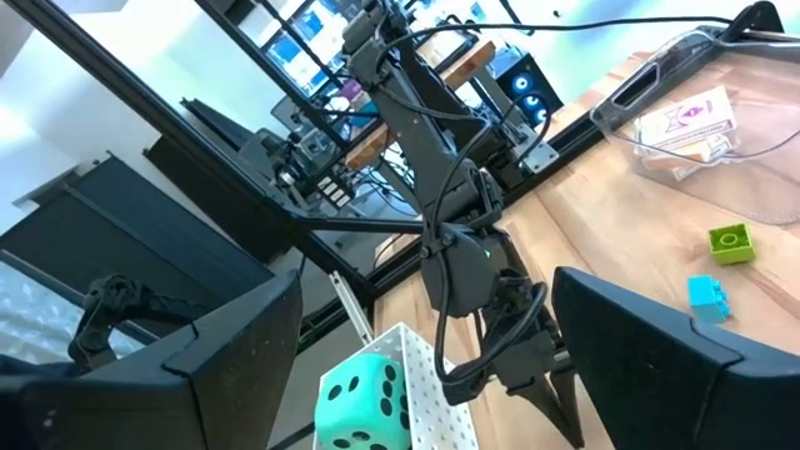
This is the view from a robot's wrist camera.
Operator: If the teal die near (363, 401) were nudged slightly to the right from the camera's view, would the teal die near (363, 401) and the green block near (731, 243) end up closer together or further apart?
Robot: Closer together
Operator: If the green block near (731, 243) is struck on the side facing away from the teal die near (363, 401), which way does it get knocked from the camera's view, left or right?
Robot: Left
